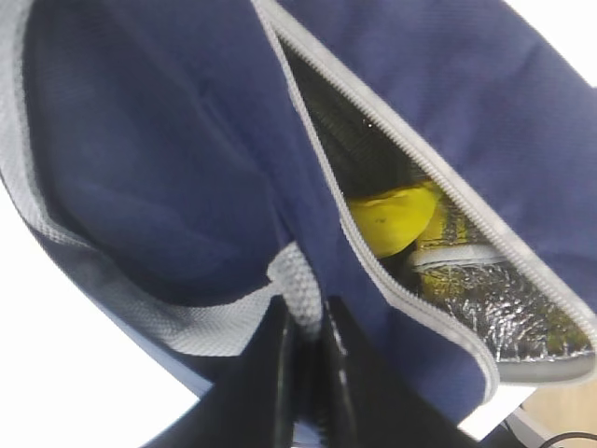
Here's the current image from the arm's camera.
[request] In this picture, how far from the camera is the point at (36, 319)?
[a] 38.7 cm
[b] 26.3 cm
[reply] b
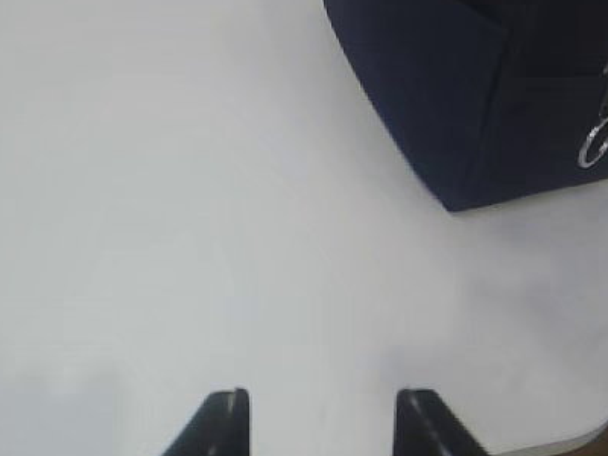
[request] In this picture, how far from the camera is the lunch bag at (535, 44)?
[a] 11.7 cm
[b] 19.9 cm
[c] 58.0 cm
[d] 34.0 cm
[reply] d
